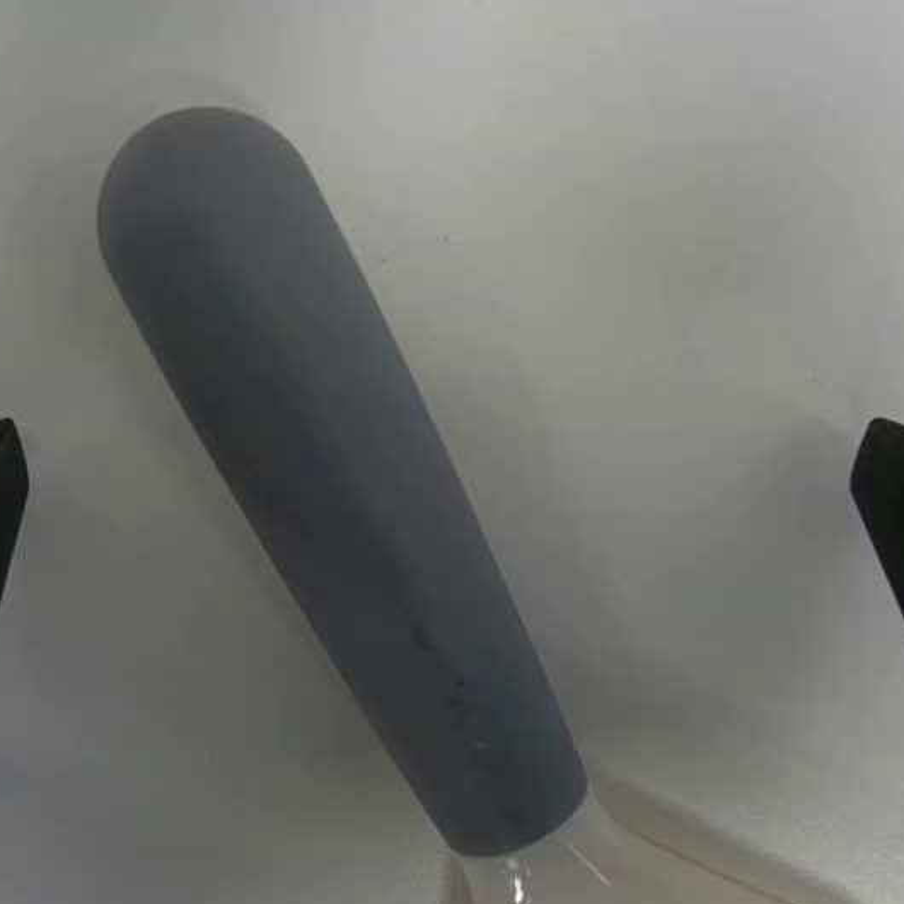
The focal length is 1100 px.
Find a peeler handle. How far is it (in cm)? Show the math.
Position in the image: (222, 241)
Opposite edges: (159, 119), (522, 845)
Apparent size = √((522 − 159)² + (845 − 119)²) = 812 px
Real size ≈ 9.2 cm
Depth = focal length × real size / apparent size = 1100 × 9.2 / 812 = 12.5 cm
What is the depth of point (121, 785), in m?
0.136
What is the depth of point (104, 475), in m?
0.133
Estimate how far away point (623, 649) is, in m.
0.137
